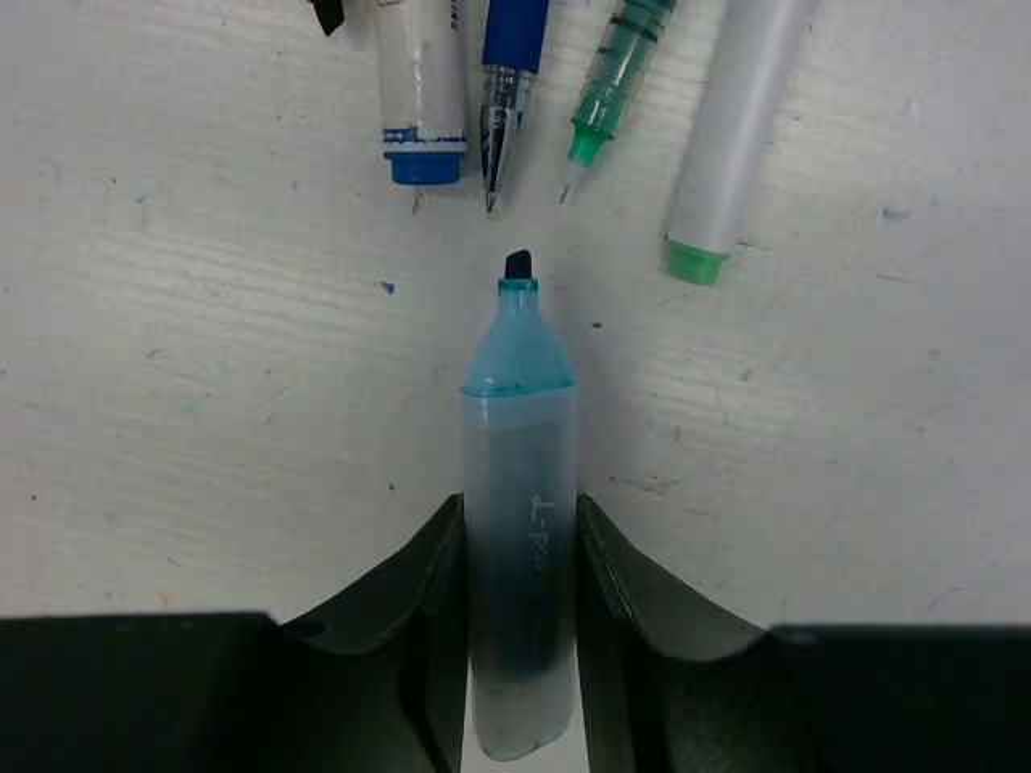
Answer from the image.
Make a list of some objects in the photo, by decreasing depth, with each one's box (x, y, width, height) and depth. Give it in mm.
black plastic part: [504, 250, 29, 30]; 119 mm
green pen: [559, 0, 118, 203]; 110 mm
blue ballpoint pen: [480, 0, 69, 214]; 109 mm
black plastic part: [0, 498, 467, 275]; 59 mm
black plastic part: [577, 498, 454, 275]; 54 mm

